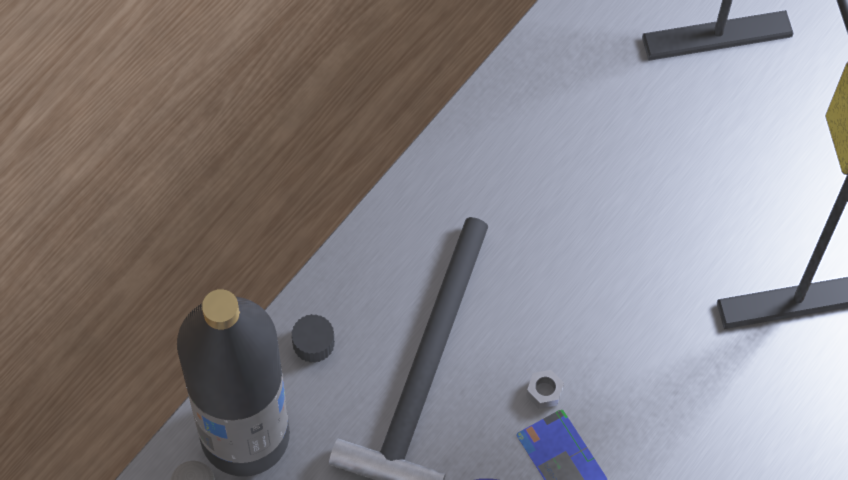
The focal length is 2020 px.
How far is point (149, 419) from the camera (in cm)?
275.6
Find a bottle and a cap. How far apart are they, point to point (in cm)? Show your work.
Bottle: pixel (235, 383), depth: about 174.8 cm
Cap: pixel (313, 338), depth: about 199.7 cm
Offset across the image: about 6.0 cm
Depth offset = 199.7 - 174.8 = 24.9 cm
Total distance = sqrt(offset across the image^2 + depth offset^2) = sqrt(6.0^2 + 24.9^2) = 25.6 cm
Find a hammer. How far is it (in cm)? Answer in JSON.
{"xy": [418, 374], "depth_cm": 198.1}
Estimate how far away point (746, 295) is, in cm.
203.7
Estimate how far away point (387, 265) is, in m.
2.06
